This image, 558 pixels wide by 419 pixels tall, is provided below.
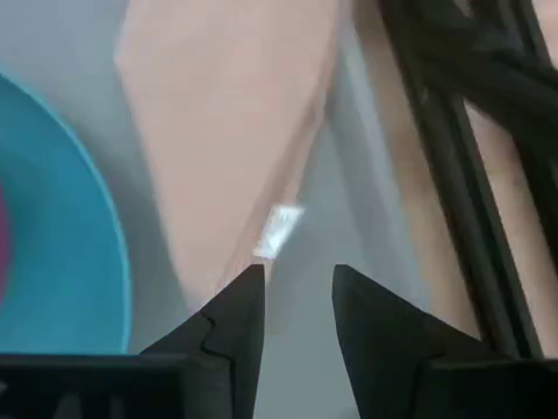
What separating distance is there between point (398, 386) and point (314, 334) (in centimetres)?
15.1

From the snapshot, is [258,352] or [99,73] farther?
[99,73]

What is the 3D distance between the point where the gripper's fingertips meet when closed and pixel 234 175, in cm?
11.1

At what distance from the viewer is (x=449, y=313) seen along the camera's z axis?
0.220 m

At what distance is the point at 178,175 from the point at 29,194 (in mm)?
79

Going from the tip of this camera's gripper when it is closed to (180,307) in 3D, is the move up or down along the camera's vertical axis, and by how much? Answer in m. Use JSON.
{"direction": "down", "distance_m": 0.035}

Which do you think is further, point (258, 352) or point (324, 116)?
point (324, 116)

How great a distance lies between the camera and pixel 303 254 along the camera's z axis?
212 millimetres

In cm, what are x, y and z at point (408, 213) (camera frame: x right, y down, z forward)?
(7.3, 0.2, 21.8)

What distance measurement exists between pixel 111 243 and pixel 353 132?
0.475 feet

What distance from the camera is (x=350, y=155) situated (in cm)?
21.5

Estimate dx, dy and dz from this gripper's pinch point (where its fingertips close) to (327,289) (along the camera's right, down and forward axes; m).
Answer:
(0.021, 0.025, 0.104)

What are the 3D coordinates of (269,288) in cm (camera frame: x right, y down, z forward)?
(-0.6, 4.4, 21.1)

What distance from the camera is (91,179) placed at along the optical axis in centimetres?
18.7

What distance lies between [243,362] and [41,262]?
0.179 m

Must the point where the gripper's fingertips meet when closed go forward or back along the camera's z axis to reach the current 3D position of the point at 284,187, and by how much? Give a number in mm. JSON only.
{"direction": "forward", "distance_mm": 102}

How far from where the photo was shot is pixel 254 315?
0.077m

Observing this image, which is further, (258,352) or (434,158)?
(434,158)

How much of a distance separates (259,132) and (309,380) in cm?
14.0

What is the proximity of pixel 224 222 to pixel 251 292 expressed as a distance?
0.420ft

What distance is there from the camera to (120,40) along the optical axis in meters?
0.209

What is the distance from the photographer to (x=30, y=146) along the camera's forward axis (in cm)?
19.3

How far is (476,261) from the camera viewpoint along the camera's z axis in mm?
218

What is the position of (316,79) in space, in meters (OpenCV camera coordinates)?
(0.021, -0.072, 0.213)

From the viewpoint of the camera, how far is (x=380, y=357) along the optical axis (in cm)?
7.3
